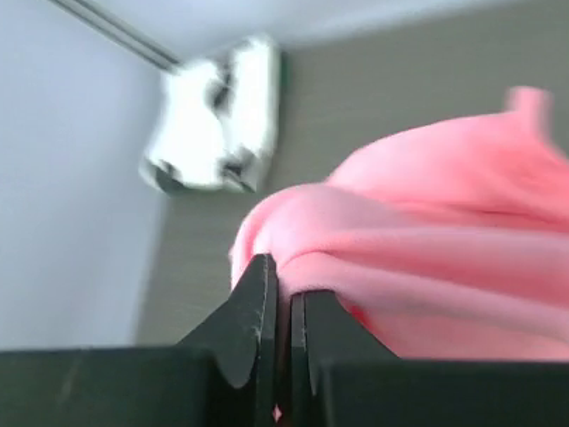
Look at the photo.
> Depth estimate for the spot at pixel [78, 250], please. (Unit: cm)
90.9cm
> How far off is the spot at pixel [416, 110] from whoever took this picture (cm)?
69.4cm
> What is the Euclidean distance between the spot at pixel [416, 110] and the spot at pixel [30, 68] (cm)?
58.2cm
> which of the spot at pixel [30, 68] and the spot at pixel [449, 114] does the camera see from farther away
The spot at pixel [30, 68]
